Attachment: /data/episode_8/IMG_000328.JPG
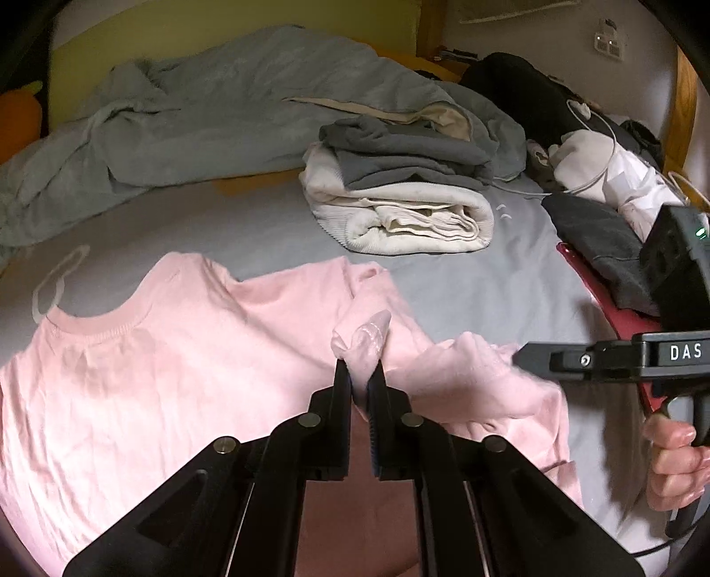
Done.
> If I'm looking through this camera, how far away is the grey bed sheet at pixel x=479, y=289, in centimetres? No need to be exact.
Along the camera's viewing axis, the grey bed sheet at pixel x=479, y=289 is 21 centimeters out.
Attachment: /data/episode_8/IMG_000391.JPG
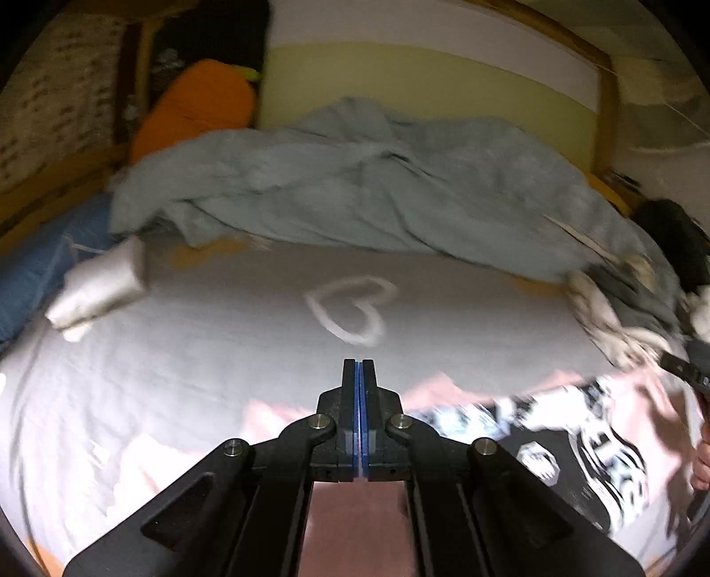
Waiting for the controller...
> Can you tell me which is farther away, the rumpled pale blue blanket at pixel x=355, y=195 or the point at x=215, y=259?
Comparing how far the rumpled pale blue blanket at pixel x=355, y=195 and the point at x=215, y=259 are from the camera, the farther is the rumpled pale blue blanket at pixel x=355, y=195.
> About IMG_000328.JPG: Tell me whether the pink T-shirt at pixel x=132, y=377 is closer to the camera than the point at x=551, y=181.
Yes.
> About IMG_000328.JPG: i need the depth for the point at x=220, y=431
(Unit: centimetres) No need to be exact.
The point at x=220, y=431 lies at roughly 12 centimeters from the camera.
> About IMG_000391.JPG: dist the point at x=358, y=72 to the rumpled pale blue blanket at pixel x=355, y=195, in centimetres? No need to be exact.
The estimated distance from the rumpled pale blue blanket at pixel x=355, y=195 to the point at x=358, y=72 is 62 centimeters.
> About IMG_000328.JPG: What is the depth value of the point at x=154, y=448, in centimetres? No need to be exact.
The range from the camera to the point at x=154, y=448 is 11 centimeters.
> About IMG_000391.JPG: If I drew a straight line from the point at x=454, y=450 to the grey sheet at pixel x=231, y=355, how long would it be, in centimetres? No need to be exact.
Going straight from the point at x=454, y=450 to the grey sheet at pixel x=231, y=355 covers 24 centimeters.
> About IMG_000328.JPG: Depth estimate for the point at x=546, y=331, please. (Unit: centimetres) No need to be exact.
The camera depth at the point at x=546, y=331 is 18 centimeters.
